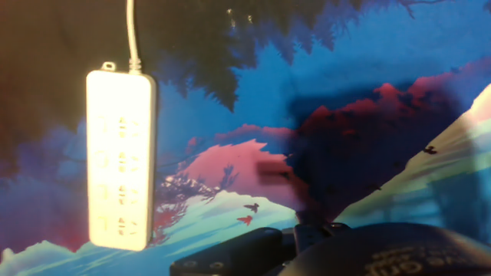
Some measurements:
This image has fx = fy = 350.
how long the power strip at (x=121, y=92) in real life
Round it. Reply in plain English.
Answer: About 9 inches.
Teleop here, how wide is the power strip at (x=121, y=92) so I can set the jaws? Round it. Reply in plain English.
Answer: Somewhere near 3 inches.
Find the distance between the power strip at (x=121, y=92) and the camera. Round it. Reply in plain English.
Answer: It's 15 inches away.
